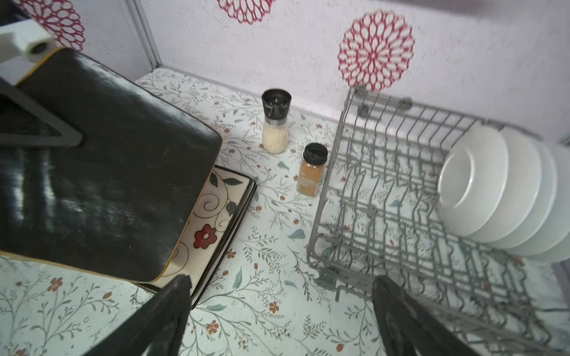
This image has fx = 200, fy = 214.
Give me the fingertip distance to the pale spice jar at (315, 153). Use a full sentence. The pale spice jar at (315, 153) is located 27.7 cm from the end effector's fingertips.
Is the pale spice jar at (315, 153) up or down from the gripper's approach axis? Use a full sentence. To aim directly at the pale spice jar at (315, 153), the end effector must shift, in its own frame, down.
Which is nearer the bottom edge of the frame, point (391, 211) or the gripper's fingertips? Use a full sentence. The gripper's fingertips are nearer the bottom of the frame than point (391, 211).
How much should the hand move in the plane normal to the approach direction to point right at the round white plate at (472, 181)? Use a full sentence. To line the gripper up with the round white plate at (472, 181) in its own frame, it should move 30.6 cm right and 6.7 cm down.
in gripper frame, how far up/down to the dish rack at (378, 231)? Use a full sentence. For the arm to point straight at the dish rack at (378, 231), its up/down shift in the gripper's frame is 18.0 cm down.
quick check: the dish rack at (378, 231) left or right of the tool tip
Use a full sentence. Relative to my fingers, the dish rack is on my right.
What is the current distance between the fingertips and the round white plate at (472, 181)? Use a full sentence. The separation between the fingertips and the round white plate at (472, 181) measures 38.0 cm.
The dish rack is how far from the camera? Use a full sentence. Measured from the camera, the dish rack is 38.4 cm away.
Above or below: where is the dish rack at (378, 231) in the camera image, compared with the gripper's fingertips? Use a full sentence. In the camera image, the dish rack at (378, 231) is above the gripper's fingertips.
